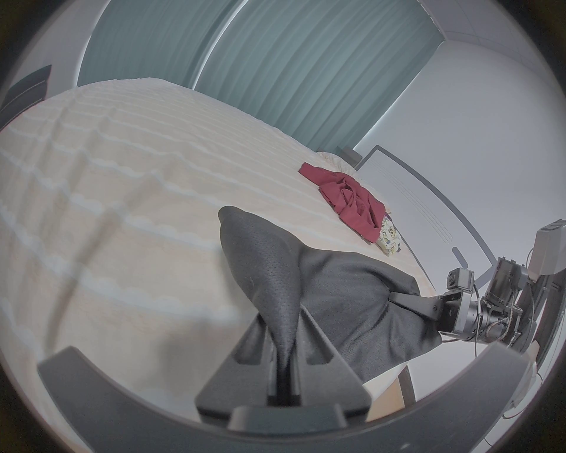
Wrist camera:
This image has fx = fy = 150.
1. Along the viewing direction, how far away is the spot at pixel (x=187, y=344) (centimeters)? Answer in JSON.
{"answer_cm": 8.9}
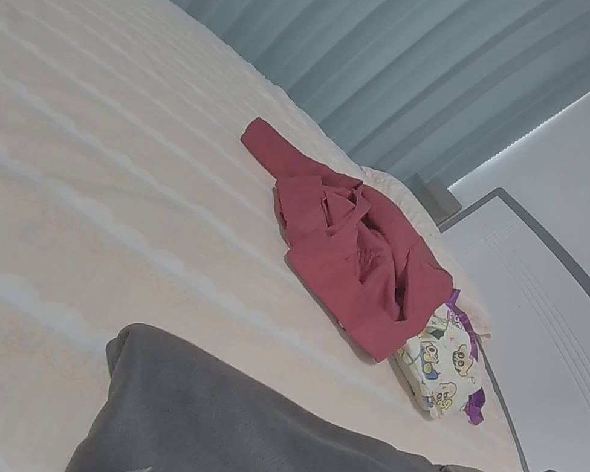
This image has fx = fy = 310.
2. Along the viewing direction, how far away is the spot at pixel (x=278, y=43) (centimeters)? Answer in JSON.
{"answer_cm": 135.7}
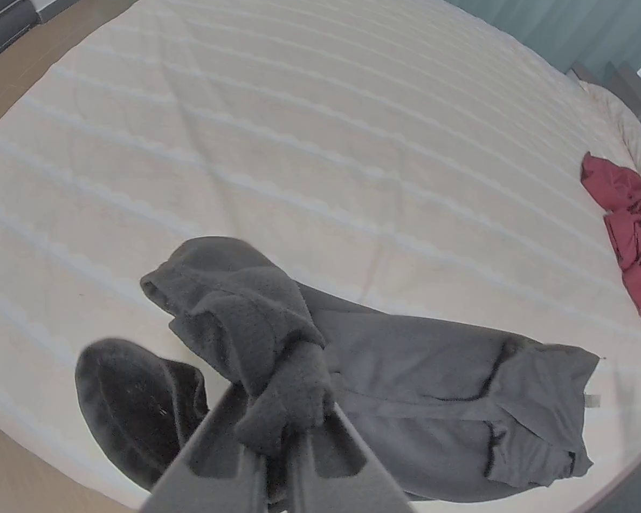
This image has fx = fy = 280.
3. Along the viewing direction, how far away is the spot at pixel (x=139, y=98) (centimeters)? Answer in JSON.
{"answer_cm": 28.3}
